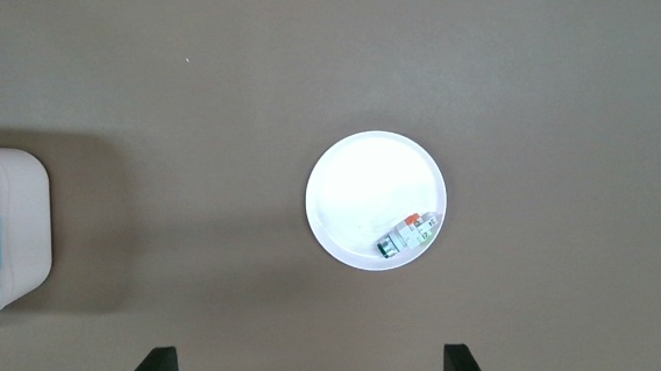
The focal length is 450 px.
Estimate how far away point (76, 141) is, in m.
0.612
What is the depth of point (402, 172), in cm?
60.0
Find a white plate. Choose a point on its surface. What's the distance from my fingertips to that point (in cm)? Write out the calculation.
Where the fingertips would meet: at (311, 354), depth: about 16.4 cm
White plate: at (376, 177), depth: about 60.2 cm
Forward = object depth - fingertip depth = 60.2 - 16.4 = 43.8 cm
Right of the fingertips: about 5.7 cm
Down from the fingertips: about -7.7 cm
Straight-line distance = sqrt(forward^2 + right^2 + down^2) = sqrt(43.8^2 + 5.7^2 + (-7.7)^2) = 44.8 cm
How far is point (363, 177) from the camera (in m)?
0.603
